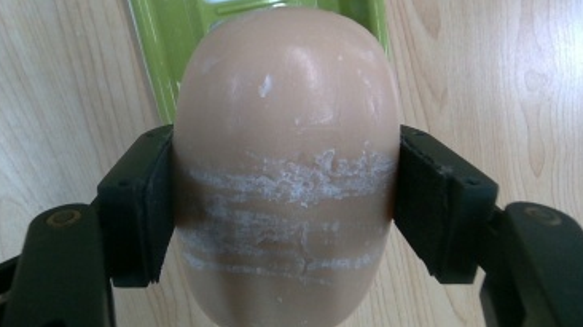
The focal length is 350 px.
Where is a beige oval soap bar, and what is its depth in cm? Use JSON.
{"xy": [287, 126], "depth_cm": 6.3}
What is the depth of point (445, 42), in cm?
17.7
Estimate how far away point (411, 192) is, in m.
0.076
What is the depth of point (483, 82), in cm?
18.4
